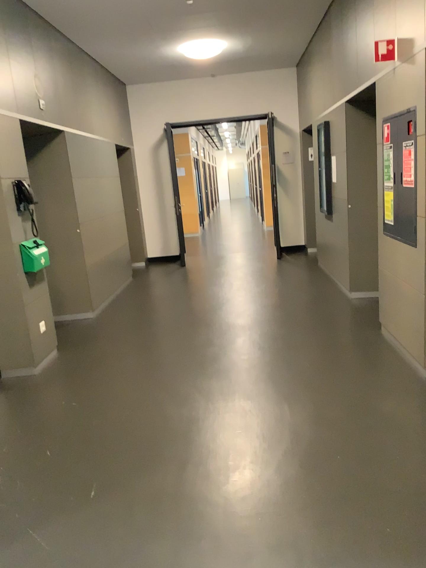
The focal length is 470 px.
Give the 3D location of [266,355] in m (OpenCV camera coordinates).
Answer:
(0.43, 0.60, 3.87)

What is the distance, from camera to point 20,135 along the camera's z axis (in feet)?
12.8

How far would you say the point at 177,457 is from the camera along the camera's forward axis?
2555 millimetres

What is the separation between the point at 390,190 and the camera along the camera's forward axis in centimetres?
360

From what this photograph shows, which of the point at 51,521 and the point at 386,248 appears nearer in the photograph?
the point at 51,521

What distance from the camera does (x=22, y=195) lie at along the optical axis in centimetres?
387

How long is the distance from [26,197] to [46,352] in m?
1.36

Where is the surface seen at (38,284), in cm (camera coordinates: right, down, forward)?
(-151, 1, 403)

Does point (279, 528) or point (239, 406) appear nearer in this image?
point (279, 528)

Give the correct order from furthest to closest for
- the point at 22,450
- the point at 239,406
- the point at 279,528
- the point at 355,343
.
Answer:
1. the point at 355,343
2. the point at 239,406
3. the point at 22,450
4. the point at 279,528

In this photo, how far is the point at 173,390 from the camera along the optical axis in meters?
3.37

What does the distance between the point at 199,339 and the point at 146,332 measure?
0.65m

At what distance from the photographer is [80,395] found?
344 centimetres

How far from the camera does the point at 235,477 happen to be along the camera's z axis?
92.0 inches

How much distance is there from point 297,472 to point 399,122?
2.41 metres

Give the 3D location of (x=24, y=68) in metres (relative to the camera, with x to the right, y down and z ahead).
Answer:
(-1.58, -1.78, 3.93)

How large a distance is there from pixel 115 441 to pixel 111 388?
0.78 metres

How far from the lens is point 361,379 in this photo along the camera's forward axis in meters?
3.25

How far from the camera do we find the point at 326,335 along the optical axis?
13.8 feet

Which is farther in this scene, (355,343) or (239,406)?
(355,343)

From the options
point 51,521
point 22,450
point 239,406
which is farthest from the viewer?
point 239,406

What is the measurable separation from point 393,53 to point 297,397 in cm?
233

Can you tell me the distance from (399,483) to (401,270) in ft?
5.70
